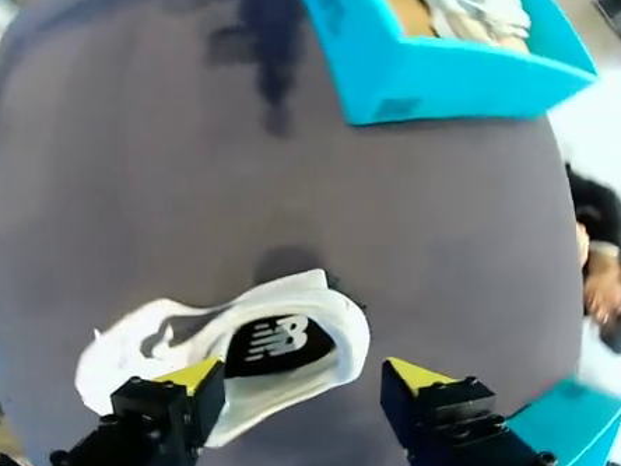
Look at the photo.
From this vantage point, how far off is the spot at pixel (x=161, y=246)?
Approximately 26.4 cm.

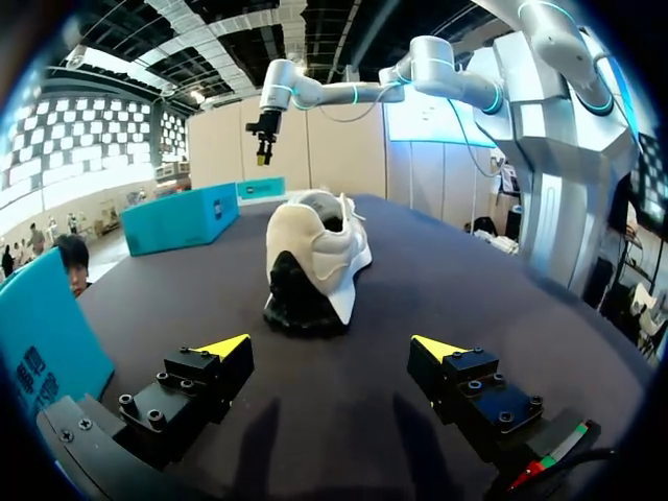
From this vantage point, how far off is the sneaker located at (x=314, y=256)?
Approximately 18.4 cm.

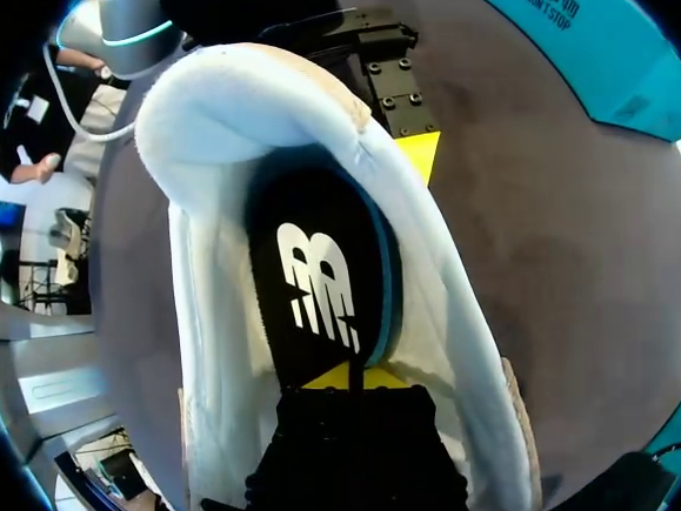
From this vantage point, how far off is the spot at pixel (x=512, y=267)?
Approximately 11.9 cm.

